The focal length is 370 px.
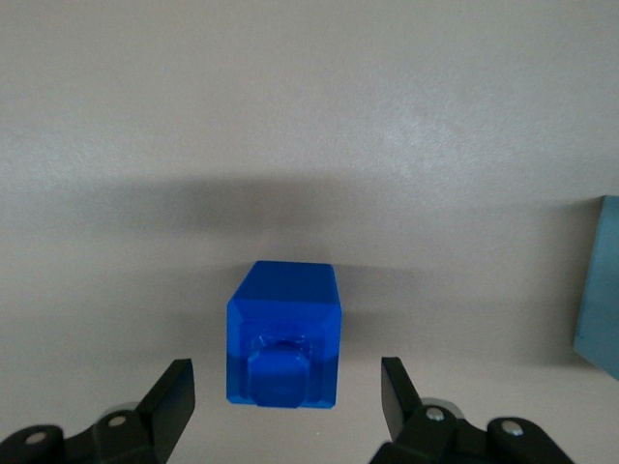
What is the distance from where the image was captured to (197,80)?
0.203 metres

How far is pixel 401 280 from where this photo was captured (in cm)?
21.5

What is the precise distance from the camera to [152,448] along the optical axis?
0.096 meters

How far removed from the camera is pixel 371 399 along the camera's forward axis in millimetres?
226

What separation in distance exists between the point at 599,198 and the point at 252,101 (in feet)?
0.651

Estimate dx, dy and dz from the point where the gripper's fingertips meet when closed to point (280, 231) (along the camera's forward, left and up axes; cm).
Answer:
(5.8, 0.9, 5.4)

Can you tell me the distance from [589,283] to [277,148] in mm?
191

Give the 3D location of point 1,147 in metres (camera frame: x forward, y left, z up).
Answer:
(0.212, 0.179, 0.049)

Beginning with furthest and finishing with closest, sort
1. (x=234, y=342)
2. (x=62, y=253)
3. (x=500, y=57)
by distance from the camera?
(x=62, y=253) → (x=500, y=57) → (x=234, y=342)

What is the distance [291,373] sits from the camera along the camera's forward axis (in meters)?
0.139

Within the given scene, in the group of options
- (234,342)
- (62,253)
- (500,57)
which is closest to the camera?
(234,342)

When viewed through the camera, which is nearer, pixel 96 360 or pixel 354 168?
pixel 354 168

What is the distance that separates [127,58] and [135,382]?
191mm

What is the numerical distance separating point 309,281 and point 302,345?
40 millimetres

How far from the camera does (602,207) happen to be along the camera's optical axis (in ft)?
0.671

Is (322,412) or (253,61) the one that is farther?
(322,412)

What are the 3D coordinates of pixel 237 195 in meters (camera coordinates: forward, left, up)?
(0.211, 0.043, 0.021)

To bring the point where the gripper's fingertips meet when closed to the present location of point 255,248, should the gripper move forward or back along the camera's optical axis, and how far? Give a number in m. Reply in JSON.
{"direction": "forward", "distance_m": 0.060}

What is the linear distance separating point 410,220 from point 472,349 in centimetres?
8.6

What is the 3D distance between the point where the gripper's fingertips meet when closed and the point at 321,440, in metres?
0.109

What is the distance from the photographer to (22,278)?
0.223 metres

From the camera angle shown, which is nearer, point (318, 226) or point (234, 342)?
point (234, 342)

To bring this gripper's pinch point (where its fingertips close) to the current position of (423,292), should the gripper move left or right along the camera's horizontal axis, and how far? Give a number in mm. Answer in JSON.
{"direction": "right", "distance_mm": 73}

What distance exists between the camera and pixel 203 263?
0.714 ft

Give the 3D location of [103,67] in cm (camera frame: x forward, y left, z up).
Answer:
(20.4, 11.6, 9.1)

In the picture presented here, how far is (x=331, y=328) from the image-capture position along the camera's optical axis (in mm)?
147

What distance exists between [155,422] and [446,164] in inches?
7.08
